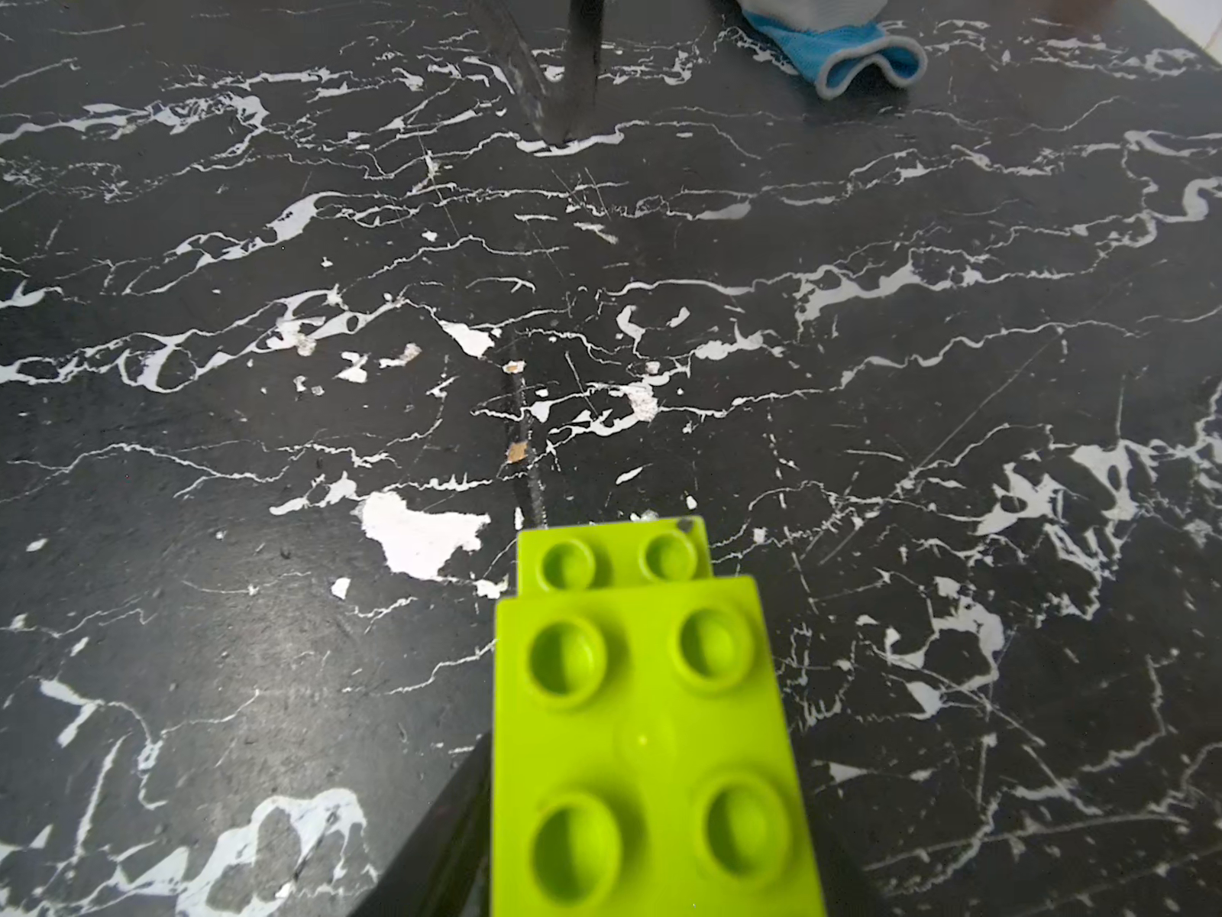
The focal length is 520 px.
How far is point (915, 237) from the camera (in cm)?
23.4
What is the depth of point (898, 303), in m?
0.216
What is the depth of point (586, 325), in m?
0.203
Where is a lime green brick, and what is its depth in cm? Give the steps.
Position in the image: (649, 813)
Opposite edges: (495, 719), (783, 719)
Span in pixels = 783 - 495 = 288 px
Physical span ≈ 4.0 cm
Depth = focal length · physical span / span in pixels = 520 · 4.0 / 288 = 7.2 cm
